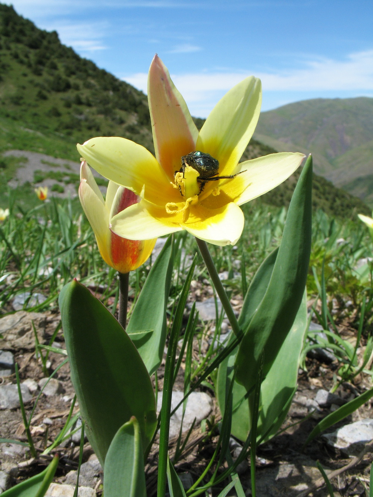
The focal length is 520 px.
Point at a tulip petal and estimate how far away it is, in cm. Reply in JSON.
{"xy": [168, 119], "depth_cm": 19.5}
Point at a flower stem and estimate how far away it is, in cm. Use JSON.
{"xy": [219, 287], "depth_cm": 18.0}
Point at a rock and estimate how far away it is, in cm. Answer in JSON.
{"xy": [191, 412], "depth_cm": 23.8}
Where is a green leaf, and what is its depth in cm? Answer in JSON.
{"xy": [281, 288], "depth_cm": 18.1}
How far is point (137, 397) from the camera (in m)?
0.170
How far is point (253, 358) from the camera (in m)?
0.190
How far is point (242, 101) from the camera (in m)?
0.189
